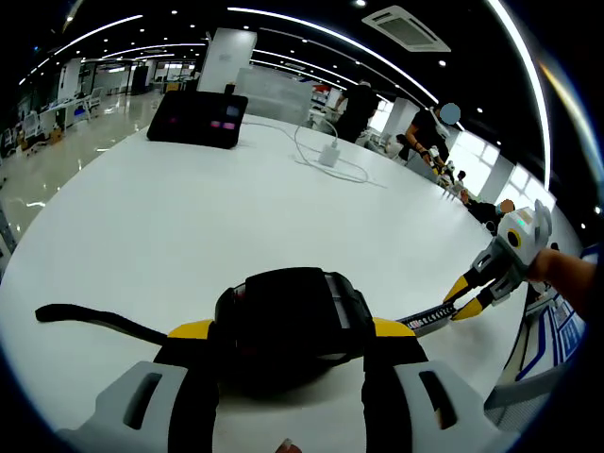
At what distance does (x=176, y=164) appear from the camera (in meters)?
0.300

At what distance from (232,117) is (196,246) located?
35.2 centimetres

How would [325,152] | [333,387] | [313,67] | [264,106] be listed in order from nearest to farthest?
1. [333,387]
2. [325,152]
3. [264,106]
4. [313,67]

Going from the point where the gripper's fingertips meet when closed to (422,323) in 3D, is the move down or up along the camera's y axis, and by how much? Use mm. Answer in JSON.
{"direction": "down", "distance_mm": 47}

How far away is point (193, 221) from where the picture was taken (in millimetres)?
213

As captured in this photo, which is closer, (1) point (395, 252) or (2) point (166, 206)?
(2) point (166, 206)

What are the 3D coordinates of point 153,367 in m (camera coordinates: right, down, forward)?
(-0.056, 0.054, 0.049)

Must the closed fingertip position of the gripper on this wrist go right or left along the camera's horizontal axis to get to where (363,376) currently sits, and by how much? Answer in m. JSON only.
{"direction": "right", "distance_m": 0.054}

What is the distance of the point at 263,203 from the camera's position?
0.285 meters

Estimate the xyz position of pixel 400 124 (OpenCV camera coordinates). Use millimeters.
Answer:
(3219, -3273, 4944)

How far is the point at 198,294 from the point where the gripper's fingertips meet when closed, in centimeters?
9.2

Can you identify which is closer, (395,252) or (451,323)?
(451,323)

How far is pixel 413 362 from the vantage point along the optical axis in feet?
0.198

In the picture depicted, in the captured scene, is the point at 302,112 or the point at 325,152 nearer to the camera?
the point at 325,152

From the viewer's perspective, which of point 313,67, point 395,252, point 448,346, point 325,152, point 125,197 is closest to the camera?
point 448,346

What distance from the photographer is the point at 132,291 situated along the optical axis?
0.402 ft

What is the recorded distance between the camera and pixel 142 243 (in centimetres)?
16.2

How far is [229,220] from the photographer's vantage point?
23.4 centimetres

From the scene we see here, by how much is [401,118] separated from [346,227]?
6482mm

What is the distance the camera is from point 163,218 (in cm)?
19.9

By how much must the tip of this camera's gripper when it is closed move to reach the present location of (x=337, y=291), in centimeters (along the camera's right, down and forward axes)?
(1.5, -3.2, -3.1)

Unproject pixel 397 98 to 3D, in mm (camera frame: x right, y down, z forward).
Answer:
(3244, -4204, 4774)

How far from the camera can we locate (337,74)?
472.0cm

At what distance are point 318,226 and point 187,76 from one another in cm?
572.9

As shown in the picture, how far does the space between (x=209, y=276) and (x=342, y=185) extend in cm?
36.8

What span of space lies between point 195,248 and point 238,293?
0.126 m

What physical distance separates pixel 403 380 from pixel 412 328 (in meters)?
0.155
